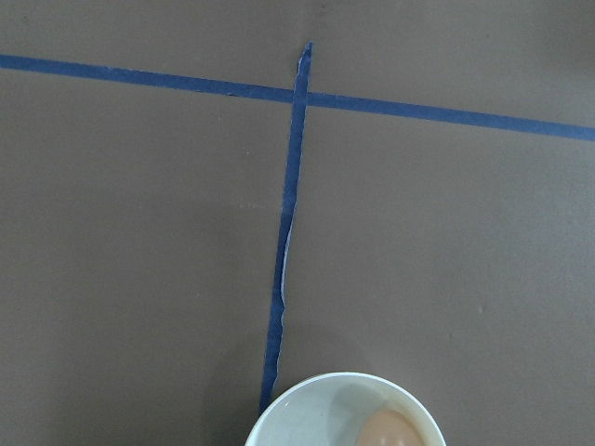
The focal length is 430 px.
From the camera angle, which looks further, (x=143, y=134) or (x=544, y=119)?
(x=544, y=119)

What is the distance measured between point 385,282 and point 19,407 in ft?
0.83

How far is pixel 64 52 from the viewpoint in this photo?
301mm

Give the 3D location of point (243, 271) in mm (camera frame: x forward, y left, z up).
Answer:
(294, 37, -31)

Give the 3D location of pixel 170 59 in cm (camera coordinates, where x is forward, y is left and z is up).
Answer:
(30.5, 9.0, 11.7)

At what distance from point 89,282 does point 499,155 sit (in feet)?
0.98

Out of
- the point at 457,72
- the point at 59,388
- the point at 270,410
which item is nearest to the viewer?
the point at 270,410

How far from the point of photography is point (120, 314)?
11.28 inches

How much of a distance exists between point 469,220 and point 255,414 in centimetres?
19.9

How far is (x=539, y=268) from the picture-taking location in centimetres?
30.8

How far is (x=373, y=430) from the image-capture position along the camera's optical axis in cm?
28.1

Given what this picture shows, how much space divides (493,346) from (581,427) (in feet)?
0.28

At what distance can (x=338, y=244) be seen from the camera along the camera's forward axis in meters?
0.30

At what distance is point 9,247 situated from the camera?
286mm

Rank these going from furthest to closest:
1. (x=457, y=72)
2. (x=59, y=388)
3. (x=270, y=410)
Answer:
1. (x=457, y=72)
2. (x=59, y=388)
3. (x=270, y=410)

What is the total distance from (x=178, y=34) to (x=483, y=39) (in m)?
0.23

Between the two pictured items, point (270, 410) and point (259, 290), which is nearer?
point (270, 410)

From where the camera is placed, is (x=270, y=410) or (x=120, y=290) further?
(x=120, y=290)

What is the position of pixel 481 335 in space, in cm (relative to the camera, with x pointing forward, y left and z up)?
(30.1, -12.7, -7.7)

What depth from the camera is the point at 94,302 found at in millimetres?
286

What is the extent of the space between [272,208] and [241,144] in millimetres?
50

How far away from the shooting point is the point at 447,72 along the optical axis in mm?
318

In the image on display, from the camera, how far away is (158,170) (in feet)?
0.97
